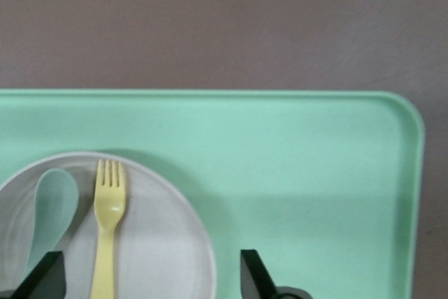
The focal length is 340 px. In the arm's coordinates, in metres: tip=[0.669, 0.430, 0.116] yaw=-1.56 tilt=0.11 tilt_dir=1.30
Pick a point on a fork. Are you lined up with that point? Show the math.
Fork: pixel (110, 189)
Going straight down, the gripper lands at: (174, 198)
Error right in the picture ≈ -0.051 m
Error up in the picture ≈ 0.009 m
Picture right, in the arm's axes = (cos(yaw), sin(yaw)) = (cos(-1.56), sin(-1.56)) = (0.011, -1.000)
Picture up, in the arm's axes = (-sin(yaw), cos(yaw)) = (1.000, 0.011)
Move = error right × picture right + error up × picture up = -0.051 × (0.011, -1.000) + 0.009 × (1.000, 0.011) = (0.008, 0.051) m
Goal = tip + move = (0.669, 0.430) + (0.008, 0.051) = (0.677, 0.481) m
Distance to move = √(0.008² + 0.051²) = 0.052 m
Lined up (within 0.02 m)? 0.052 ≥ 0.02, so no
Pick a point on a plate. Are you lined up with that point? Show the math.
Plate: pixel (166, 278)
Going straight down, the gripper lands at: (174, 198)
Error right in the picture ≈ -0.009 m
Error up in the picture ≈ -0.073 m
Picture right, in the arm's axes = (cos(yaw), sin(yaw)) = (cos(-1.56), sin(-1.56)) = (0.011, -1.000)
Picture up, in the arm's axes = (-sin(yaw), cos(yaw)) = (1.000, 0.011)
Move = error right × picture right + error up × picture up = -0.009 × (0.011, -1.000) + (-0.073) × (1.000, 0.011) = (-0.073, 0.008) m
Goal = tip + move = (0.669, 0.430) + (-0.073, 0.008) = (0.596, 0.438) m
Distance to move = √((-0.073)² + 0.008²) = 0.073 m
Lined up (within 0.02 m)? 0.073 ≥ 0.02, so no
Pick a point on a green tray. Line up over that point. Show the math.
Green tray: pixel (304, 178)
Going straight down, the gripper lands at: (174, 198)
Error right in the picture ≈ 0.105 m
Error up in the picture ≈ 0.016 m
Picture right, in the arm's axes = (cos(yaw), sin(yaw)) = (cos(-1.56), sin(-1.56)) = (0.011, -1.000)
Picture up, in the arm's axes = (-sin(yaw), cos(yaw)) = (1.000, 0.011)
Move = error right × picture right + error up × picture up = 0.105 × (0.011, -1.000) + 0.016 × (1.000, 0.011) = (0.017, -0.105) m
Goal = tip + move = (0.669, 0.430) + (0.017, -0.105) = (0.686, 0.325) m
Distance to move = √(0.017² + (-0.105)²) = 0.106 m
Lined up before moving (within 0.02 m)? 0.106 ≥ 0.02, so no
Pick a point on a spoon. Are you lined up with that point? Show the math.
Spoon: pixel (56, 198)
Going straight down, the gripper lands at: (174, 198)
Error right in the picture ≈ -0.098 m
Error up in the picture ≈ 0.000 m
Picture right, in the arm's axes = (cos(yaw), sin(yaw)) = (cos(-1.56), sin(-1.56)) = (0.011, -1.000)
Picture up, in the arm's axes = (-sin(yaw), cos(yaw)) = (1.000, 0.011)
Move = error right × picture right + error up × picture up = -0.098 × (0.011, -1.000) + 0.000 × (1.000, 0.011) = (-0.001, 0.098) m
Goal = tip + move = (0.669, 0.430) + (-0.001, 0.098) = (0.668, 0.528) m
Distance to move = √((-0.001)² + 0.098²) = 0.098 m
Lined up (within 0.02 m)? 0.098 ≥ 0.02, so no
